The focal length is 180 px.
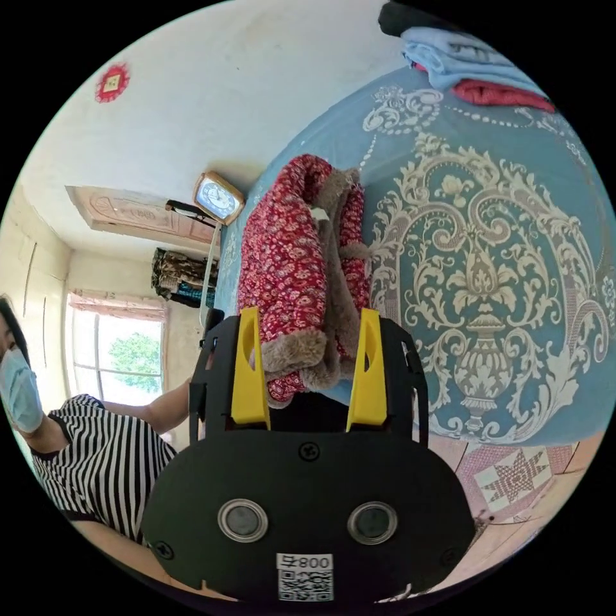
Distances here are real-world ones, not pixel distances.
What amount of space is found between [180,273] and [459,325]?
7.108 ft

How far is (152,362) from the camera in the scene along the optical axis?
2.013 meters

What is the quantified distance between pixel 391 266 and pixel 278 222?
0.146m

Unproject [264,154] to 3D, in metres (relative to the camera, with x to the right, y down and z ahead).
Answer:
(-0.201, -0.698, 0.605)

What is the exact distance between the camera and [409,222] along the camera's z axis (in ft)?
0.641

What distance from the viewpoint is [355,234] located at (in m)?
0.238

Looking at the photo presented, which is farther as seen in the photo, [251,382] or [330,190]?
[330,190]

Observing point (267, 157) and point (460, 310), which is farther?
point (267, 157)

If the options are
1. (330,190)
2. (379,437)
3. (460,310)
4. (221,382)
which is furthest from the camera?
(330,190)

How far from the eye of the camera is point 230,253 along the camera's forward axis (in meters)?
0.875

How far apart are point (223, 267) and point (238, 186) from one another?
0.465 meters

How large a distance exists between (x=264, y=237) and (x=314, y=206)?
74 mm

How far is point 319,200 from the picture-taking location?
204 mm

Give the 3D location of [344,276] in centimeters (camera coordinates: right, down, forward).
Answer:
(4.1, -4.3, 21.2)

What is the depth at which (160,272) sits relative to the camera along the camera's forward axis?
1.568 m

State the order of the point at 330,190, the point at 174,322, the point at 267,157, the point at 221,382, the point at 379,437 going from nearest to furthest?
the point at 379,437, the point at 221,382, the point at 330,190, the point at 267,157, the point at 174,322

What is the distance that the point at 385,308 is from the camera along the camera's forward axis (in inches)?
8.31

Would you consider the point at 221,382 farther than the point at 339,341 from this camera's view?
No

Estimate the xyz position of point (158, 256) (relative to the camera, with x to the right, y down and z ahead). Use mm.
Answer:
(-1727, -636, 1579)

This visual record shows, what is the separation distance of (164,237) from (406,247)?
212.1 cm

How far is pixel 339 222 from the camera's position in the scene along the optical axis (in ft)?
0.798

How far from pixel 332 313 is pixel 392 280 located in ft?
0.291

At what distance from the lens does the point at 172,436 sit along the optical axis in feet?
6.317
